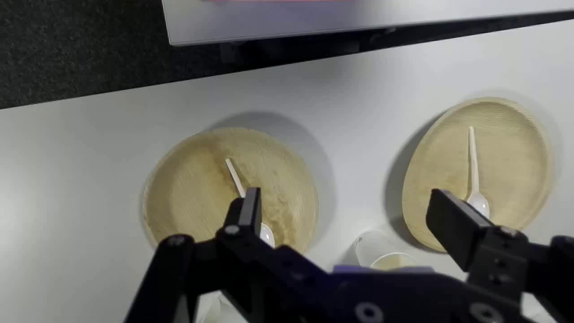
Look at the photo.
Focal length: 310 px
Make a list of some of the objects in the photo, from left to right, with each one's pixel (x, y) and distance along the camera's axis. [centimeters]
1. round wooden plate: [191, 191], 45.2 cm
2. white plastic spoon: [266, 234], 46.4 cm
3. white cup: [373, 250], 44.1 cm
4. white plastic spoon: [475, 198], 48.7 cm
5. round wooden plate: [515, 154], 48.0 cm

